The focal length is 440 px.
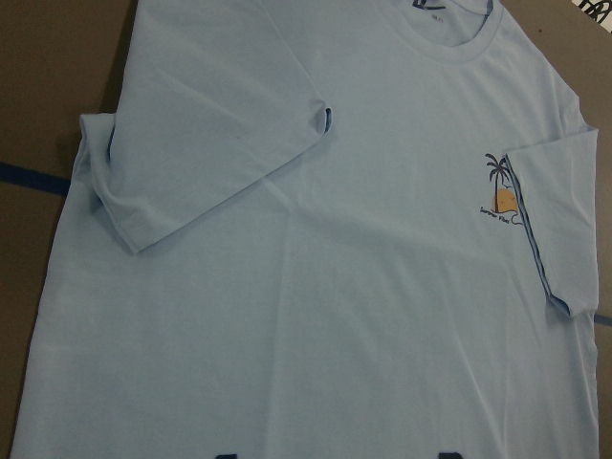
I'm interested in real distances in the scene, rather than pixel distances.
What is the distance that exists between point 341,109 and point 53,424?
0.928ft

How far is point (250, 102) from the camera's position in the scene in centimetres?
31.4

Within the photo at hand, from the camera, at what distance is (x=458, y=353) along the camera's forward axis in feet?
1.235

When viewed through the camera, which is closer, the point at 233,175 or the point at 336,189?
the point at 233,175

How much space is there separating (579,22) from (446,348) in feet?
1.575

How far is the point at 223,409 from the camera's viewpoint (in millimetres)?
274

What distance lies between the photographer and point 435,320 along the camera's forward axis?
371 mm

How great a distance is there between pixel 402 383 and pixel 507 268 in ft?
0.546

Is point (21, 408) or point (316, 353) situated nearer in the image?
point (21, 408)

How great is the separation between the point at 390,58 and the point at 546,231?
9.49 inches

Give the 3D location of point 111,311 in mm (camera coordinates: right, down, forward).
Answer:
(-110, 45, 251)

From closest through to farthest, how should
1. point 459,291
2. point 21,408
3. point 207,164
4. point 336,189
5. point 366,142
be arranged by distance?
point 21,408
point 207,164
point 336,189
point 366,142
point 459,291

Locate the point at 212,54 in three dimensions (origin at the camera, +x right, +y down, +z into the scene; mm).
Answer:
(-64, -122, 306)

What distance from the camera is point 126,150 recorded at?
0.263 metres

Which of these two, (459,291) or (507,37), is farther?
(507,37)

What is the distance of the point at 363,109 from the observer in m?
0.366

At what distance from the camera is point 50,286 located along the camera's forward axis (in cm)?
23.8

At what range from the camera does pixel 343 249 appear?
335mm

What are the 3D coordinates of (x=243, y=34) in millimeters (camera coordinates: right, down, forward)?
(-45, -142, 320)

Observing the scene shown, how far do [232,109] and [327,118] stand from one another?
7.6 centimetres

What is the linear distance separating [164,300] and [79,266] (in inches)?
1.99

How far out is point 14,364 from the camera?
225 mm

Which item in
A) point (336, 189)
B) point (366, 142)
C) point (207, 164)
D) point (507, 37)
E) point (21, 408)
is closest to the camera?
point (21, 408)
